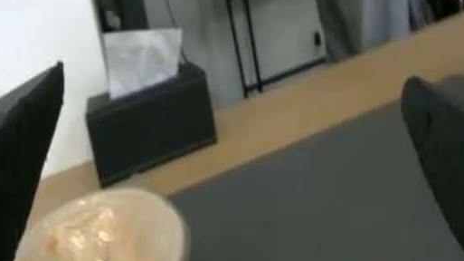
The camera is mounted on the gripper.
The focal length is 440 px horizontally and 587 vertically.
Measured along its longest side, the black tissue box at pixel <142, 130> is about 19.4 centimetres.
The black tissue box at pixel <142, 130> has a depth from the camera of 69.7 centimetres.
